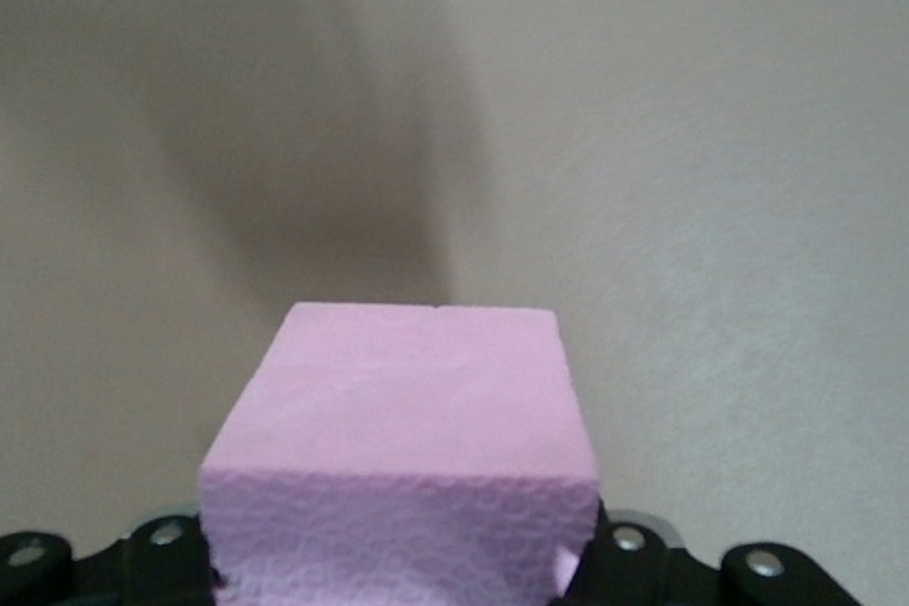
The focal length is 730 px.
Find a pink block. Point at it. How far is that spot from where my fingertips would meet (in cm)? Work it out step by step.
Where the fingertips would meet: pixel (416, 493), depth ≈ 16.4 cm
Pink block: pixel (401, 472), depth ≈ 11.1 cm
Forward = object depth − fingertip depth = 11.1 − 16.4 = -5.3 cm
Right of the fingertips ≈ 0.1 cm
Down from the fingertips ≈ -2.4 cm
Distance = √(forward² + right² + down²) = √((-5.3)² + 0.1² + (-2.4)²) = 5.8 cm
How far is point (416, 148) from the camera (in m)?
0.234
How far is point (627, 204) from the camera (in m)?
0.236
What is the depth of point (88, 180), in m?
0.239
